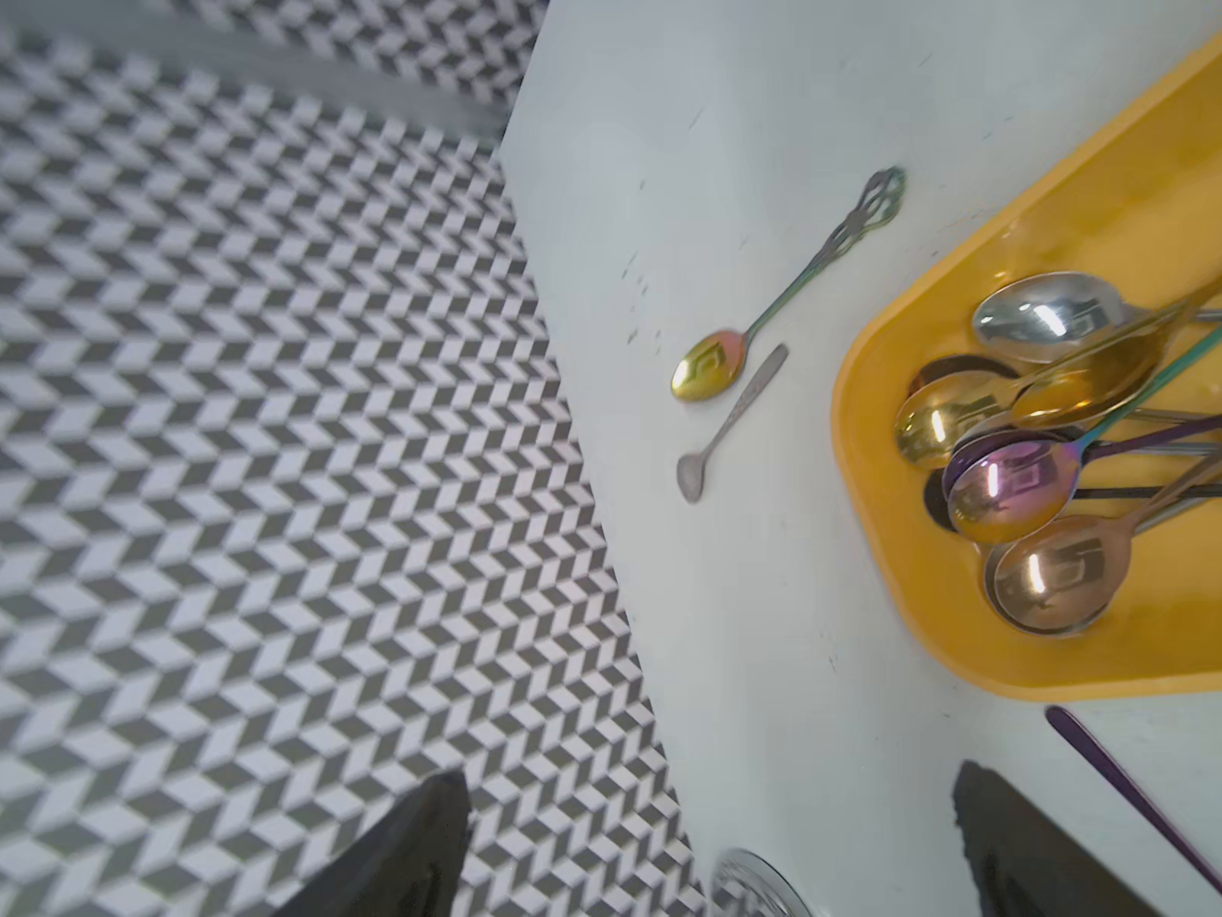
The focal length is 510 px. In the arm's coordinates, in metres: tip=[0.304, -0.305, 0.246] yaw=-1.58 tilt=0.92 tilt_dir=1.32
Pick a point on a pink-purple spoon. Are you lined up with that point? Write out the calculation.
Pink-purple spoon: pixel (1013, 494)
Where the gripper would land if lowered straight down: (1072, 530)
Error right in the image: about -0.020 m
Error up in the image: about 0.013 m
Image right, in the arm's axes = (cos(yaw), sin(yaw)) = (cos(-1.58), sin(-1.58)) = (-0.009, -1.000)
Image up, in the arm's axes = (-sin(yaw), cos(yaw)) = (1.000, -0.009)
Move = error right * image right + error up * image up = -0.020 * (-0.009, -1.000) + 0.013 * (1.000, -0.009) = (0.013, 0.020) m
New position = tip + move = (0.304, -0.305) + (0.013, 0.020) = (0.317, -0.285) m
Length of the move = sqrt(0.013^2 + 0.020^2) = 0.024 m
Lined up (within 0.02 m)? 0.024 >= 0.02, so no
